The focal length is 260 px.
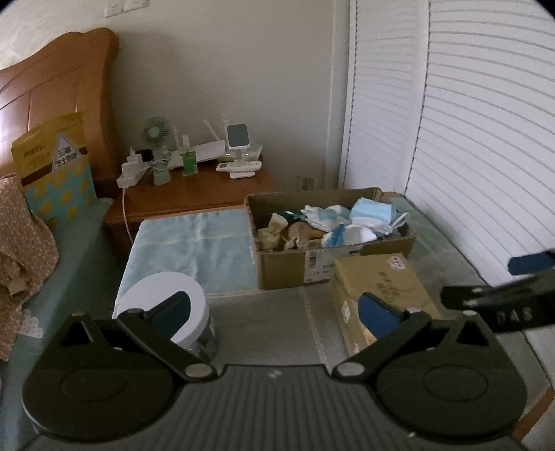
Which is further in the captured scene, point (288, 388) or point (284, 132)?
point (284, 132)

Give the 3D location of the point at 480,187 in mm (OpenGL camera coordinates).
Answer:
(347, 76, -326)

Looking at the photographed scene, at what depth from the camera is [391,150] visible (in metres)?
0.64

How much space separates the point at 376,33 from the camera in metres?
0.56

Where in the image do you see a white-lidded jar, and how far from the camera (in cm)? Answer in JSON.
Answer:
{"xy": [151, 289], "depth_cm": 24.1}

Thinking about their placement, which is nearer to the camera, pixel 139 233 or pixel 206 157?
pixel 139 233

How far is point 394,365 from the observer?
0.06m

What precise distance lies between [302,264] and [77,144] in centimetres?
73.4

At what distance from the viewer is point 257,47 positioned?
2.390 feet

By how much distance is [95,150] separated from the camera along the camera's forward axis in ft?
2.09

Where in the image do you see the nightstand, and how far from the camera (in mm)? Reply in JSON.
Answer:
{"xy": [191, 194], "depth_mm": 659}

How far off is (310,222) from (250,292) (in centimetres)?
12.9

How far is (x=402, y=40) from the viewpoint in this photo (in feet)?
1.49

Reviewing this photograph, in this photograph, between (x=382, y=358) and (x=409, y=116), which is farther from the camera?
(x=409, y=116)

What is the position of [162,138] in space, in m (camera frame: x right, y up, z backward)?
(-0.328, 0.276, -0.669)

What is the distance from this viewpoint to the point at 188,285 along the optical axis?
24.8 centimetres

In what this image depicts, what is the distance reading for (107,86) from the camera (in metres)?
0.60

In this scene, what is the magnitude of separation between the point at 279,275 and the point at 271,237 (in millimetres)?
62

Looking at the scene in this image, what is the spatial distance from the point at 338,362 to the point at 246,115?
860 mm
